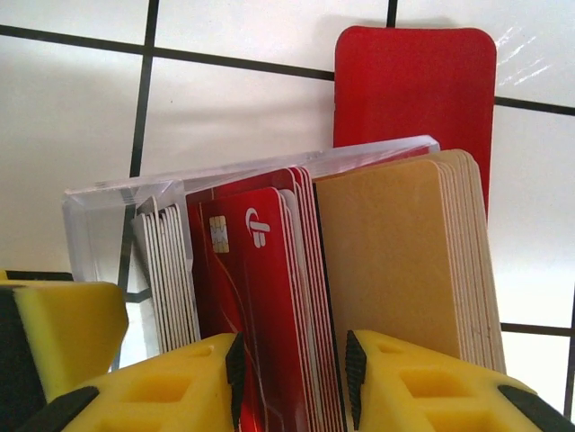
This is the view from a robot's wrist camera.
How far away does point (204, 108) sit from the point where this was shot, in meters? 0.146 meters
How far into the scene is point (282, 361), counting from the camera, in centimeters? 8.9 centimeters
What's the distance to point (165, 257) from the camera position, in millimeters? 89 millimeters
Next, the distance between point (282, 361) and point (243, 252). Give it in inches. 1.2 inches
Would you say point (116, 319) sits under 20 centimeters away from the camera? Yes
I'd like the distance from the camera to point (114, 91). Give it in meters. 0.142 meters
